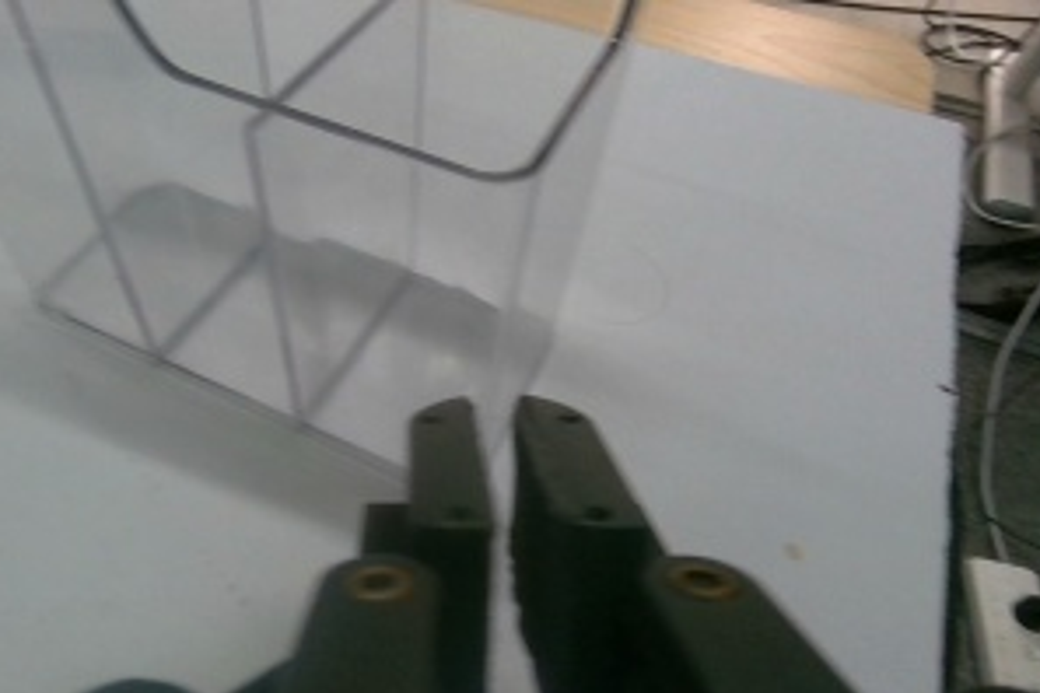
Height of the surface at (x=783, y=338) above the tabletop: 0 millimeters
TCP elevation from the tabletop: 54 millimeters
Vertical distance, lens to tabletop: 150 millimeters
